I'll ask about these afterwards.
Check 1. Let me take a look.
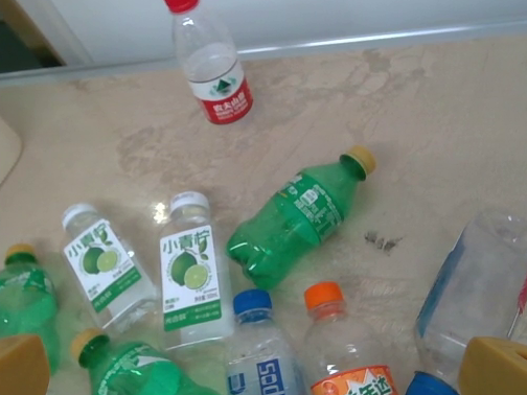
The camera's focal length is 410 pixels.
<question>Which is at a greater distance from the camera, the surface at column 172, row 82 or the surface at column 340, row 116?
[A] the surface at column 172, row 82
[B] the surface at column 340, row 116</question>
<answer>[A]</answer>
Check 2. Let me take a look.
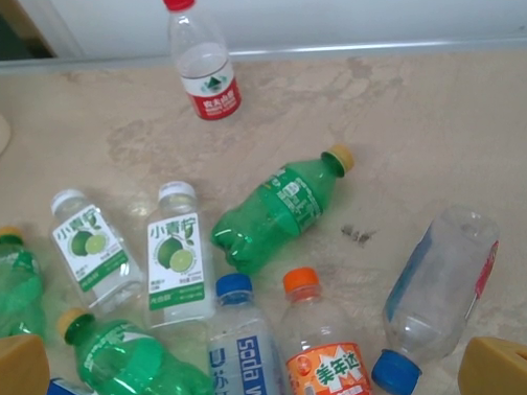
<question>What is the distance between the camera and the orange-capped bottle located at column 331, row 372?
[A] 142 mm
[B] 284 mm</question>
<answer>[B]</answer>
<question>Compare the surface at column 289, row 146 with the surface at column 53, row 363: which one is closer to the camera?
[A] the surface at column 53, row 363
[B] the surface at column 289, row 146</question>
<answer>[A]</answer>
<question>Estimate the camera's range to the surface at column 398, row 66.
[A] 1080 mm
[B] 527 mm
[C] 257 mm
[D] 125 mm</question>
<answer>[B]</answer>
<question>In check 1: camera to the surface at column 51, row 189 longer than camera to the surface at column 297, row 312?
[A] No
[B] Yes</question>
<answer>[B]</answer>
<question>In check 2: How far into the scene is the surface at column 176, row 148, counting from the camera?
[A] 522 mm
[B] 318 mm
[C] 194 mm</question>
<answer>[A]</answer>
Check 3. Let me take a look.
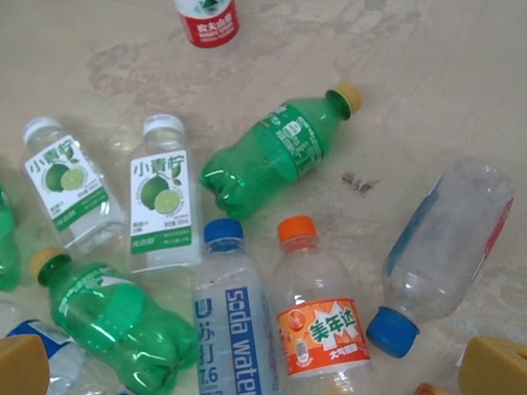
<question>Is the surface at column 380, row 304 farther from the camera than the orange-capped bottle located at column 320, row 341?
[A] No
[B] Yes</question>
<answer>[B]</answer>
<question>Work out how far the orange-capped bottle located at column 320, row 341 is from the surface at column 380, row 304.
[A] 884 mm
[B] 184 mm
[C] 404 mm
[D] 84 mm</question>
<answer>[D]</answer>
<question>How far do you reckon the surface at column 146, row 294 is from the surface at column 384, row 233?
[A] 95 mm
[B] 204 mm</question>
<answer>[B]</answer>
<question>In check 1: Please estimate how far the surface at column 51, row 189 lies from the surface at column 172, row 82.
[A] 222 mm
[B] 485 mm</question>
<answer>[A]</answer>
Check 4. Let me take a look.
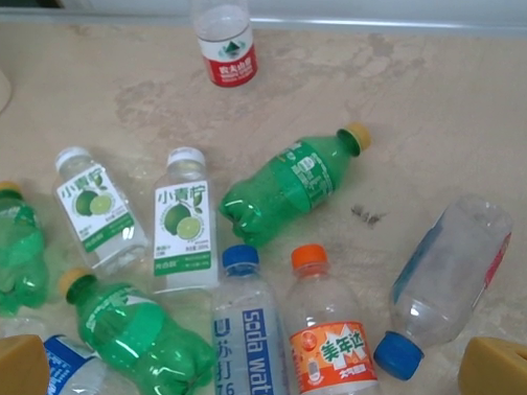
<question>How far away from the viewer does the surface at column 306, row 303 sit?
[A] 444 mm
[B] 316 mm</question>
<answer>[B]</answer>
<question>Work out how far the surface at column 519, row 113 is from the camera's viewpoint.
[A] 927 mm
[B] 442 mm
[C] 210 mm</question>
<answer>[B]</answer>
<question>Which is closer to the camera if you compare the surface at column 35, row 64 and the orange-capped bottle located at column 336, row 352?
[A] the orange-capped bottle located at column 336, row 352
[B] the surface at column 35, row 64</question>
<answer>[A]</answer>
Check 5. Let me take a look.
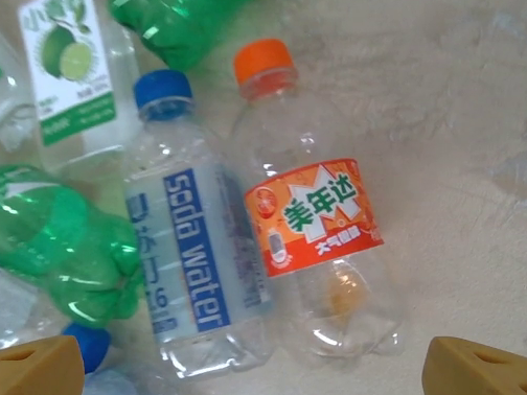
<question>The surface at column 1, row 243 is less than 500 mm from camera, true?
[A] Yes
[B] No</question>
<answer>[A]</answer>
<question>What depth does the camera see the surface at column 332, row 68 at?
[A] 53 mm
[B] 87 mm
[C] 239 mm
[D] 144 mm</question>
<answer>[C]</answer>
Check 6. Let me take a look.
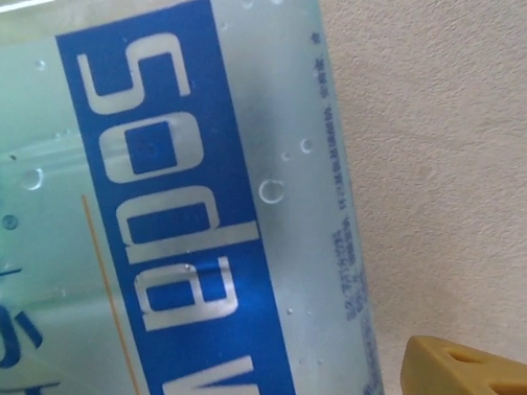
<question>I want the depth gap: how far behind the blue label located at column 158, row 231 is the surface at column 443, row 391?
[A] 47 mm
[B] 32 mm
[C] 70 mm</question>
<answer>[B]</answer>
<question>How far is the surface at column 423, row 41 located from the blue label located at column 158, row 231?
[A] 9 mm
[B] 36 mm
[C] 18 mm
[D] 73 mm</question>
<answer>[D]</answer>
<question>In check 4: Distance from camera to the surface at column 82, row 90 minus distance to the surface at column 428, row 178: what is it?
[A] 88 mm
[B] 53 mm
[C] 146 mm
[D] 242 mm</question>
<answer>[C]</answer>
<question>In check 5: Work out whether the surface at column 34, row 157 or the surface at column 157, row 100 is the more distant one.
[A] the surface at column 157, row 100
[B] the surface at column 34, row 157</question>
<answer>[B]</answer>
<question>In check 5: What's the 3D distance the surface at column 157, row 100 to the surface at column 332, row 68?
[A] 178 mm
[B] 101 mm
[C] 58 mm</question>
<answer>[B]</answer>
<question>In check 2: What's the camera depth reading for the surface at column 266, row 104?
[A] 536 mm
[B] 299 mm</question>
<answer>[A]</answer>
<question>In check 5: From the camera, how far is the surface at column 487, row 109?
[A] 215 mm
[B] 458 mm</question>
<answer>[A]</answer>
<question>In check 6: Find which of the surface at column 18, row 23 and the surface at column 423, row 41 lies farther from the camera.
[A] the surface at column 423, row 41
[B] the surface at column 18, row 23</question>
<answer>[A]</answer>
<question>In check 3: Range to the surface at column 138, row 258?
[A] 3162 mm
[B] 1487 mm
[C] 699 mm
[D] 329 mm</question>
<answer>[D]</answer>
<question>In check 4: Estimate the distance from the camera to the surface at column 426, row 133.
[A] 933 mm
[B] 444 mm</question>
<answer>[B]</answer>
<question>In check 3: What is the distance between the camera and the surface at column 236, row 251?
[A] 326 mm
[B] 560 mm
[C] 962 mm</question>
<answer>[A]</answer>
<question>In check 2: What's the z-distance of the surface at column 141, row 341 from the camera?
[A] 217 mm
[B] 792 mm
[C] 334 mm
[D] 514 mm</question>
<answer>[C]</answer>
